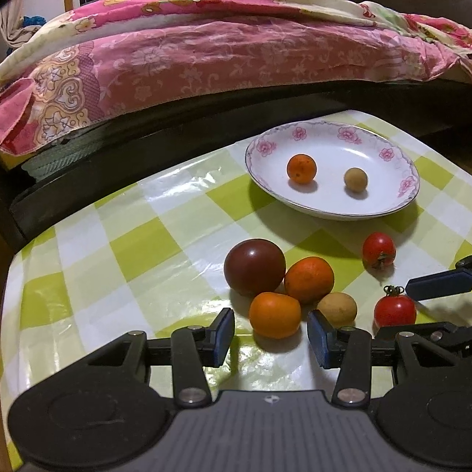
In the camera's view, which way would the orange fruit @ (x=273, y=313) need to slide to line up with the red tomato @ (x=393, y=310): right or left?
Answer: right
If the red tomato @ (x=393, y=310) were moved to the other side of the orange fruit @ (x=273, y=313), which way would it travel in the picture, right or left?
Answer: left
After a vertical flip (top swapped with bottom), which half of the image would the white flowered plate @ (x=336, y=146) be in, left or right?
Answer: right
